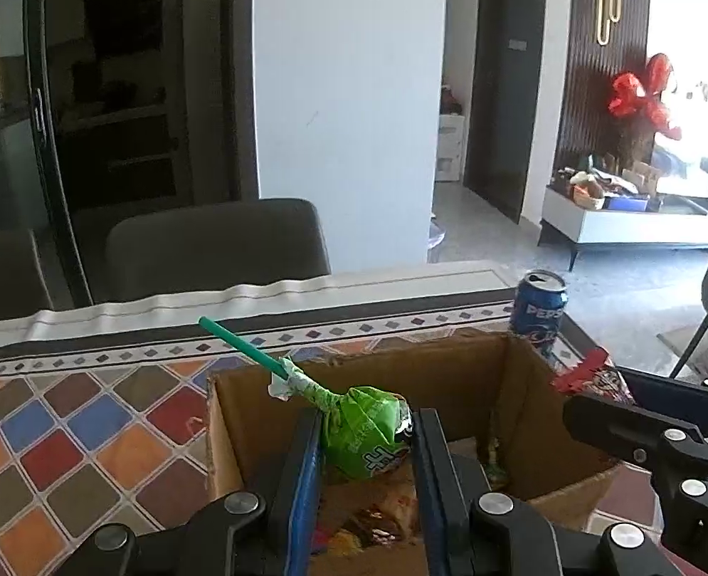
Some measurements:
Operator: Let me know the depth of point 530,573. I need it in centimeters. Reply in plain English.
Robot: Measured from the camera, point 530,573 is 5.5 cm away.
Operator: I'd like the distance from the camera to point 318,340. I need it in centimeters. Reply in plain English.
Robot: Relative to the camera, point 318,340 sits at a depth of 55.8 cm.
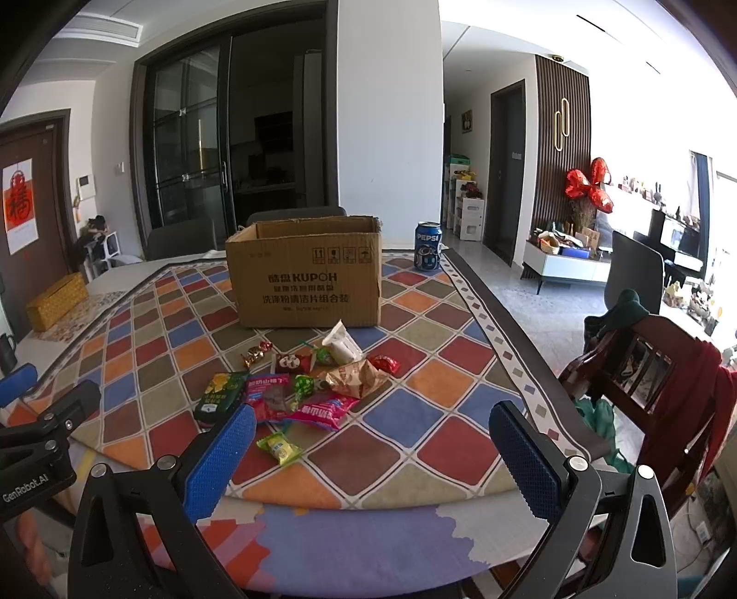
Operator: Let me know the depth of point 305,216. I need it in centimeters. Reply in plain English.
Robot: Measured from the camera, point 305,216 is 91.0 cm away.
Operator: I'd like the distance from the camera to point 271,157. I need it in centimeters. Reply in plain English.
Robot: Relative to the camera, point 271,157 sits at a depth of 280.2 cm.
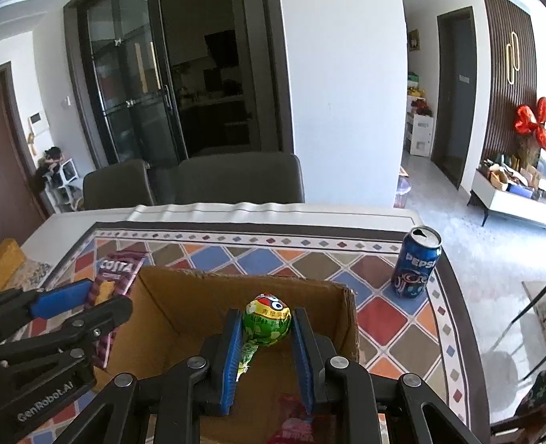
Operator: Let me know the depth of point 183,147. I need it in centimeters. Reply in plain English.
Robot: Measured from the camera, point 183,147 is 149.8 cm away.
Operator: I'd like the distance from the camera to point 230,226. I need it in centimeters. Reply in plain English.
Robot: Relative to the camera, point 230,226 sits at a depth of 55.9 cm.
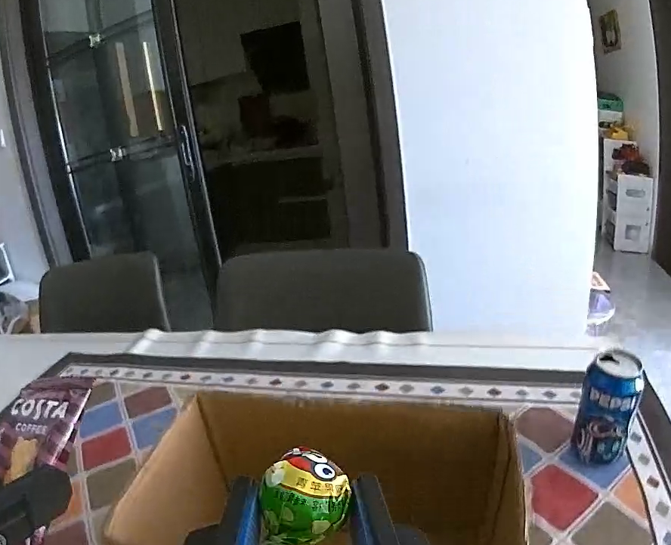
Operator: Let me know the depth of point 237,76. I need it in centimeters. Reply in plain English.
Robot: Measured from the camera, point 237,76 is 329.8 cm away.
Operator: I'd like the distance from the camera to point 370,218. I need it in centimeters. Reply in plain English.
Robot: Relative to the camera, point 370,218 sits at a depth of 162.3 cm.
